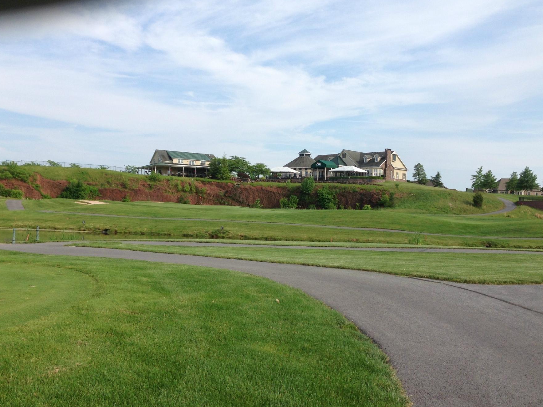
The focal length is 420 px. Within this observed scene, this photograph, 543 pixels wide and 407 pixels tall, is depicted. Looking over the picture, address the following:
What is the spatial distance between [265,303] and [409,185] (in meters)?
75.1

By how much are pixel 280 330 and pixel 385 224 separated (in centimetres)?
3671

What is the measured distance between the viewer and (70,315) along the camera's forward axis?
7122 mm

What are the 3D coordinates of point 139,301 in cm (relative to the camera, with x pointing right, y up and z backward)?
(-267, -198, -858)

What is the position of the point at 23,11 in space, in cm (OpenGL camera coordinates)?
(-146, 113, -252)

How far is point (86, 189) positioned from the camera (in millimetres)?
66213

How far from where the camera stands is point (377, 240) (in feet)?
111

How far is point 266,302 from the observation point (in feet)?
29.7

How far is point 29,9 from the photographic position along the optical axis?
2523 mm

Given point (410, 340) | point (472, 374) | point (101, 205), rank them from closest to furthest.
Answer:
point (472, 374)
point (410, 340)
point (101, 205)

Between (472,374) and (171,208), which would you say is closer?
(472,374)

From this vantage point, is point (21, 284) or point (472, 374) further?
point (21, 284)

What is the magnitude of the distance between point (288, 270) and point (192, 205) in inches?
1938

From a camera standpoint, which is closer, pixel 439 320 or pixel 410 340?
pixel 410 340

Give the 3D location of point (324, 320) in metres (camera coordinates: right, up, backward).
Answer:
(1.00, -2.22, -7.93)

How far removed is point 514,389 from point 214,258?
590 inches

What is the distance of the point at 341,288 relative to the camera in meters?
11.6

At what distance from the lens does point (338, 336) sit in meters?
7.05

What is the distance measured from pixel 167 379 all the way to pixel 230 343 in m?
1.50

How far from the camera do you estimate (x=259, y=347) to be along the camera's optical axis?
6.22 m

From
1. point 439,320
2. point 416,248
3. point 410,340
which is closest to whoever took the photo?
point 410,340

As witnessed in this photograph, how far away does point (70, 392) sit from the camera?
4.52 meters

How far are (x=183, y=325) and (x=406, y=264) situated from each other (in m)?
12.5
